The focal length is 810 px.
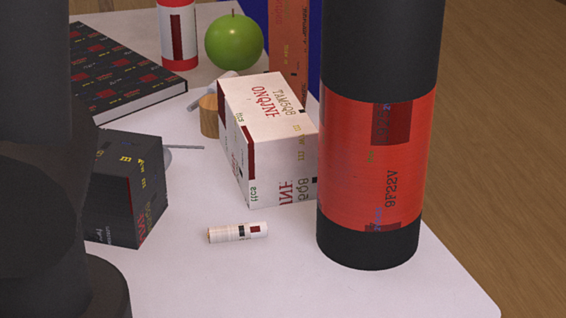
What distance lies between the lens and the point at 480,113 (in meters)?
2.698

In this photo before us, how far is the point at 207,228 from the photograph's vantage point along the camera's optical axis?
27.88 inches

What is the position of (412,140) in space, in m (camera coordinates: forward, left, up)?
(0.601, -0.096, 0.014)

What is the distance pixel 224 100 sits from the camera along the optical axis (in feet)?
2.522

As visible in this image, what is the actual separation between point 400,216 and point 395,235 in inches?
0.71

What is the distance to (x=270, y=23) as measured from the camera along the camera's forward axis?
0.838 metres

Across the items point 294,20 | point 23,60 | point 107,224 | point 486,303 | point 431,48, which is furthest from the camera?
point 294,20

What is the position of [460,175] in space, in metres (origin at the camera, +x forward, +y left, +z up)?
(2.380, -0.525, -0.048)

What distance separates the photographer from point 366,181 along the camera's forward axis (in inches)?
24.13

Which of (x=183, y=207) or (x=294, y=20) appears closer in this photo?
(x=183, y=207)

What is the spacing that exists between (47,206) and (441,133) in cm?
220.9

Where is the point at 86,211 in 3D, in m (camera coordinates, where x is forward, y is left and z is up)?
(0.674, 0.164, -0.044)

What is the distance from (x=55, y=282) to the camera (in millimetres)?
535

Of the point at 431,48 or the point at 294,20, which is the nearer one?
the point at 431,48

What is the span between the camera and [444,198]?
2.278 metres

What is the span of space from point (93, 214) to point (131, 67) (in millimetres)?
314

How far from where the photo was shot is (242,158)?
72.3 centimetres

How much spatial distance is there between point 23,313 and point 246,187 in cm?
24.8

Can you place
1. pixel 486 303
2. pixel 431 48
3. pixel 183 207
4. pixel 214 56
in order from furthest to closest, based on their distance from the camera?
pixel 214 56 → pixel 183 207 → pixel 486 303 → pixel 431 48

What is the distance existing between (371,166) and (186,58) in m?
0.422

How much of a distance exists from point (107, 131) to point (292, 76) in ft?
0.791

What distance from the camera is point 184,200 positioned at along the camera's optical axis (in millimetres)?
743
